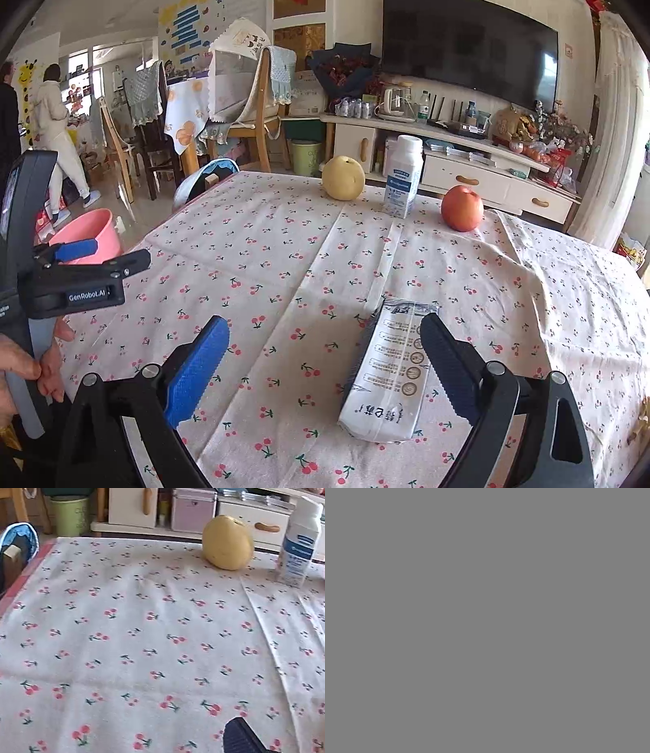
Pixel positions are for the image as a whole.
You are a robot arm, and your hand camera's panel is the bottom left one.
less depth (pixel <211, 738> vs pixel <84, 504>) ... pixel <211, 738>
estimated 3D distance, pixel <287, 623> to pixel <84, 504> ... 137.7 centimetres
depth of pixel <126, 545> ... 46.6 centimetres
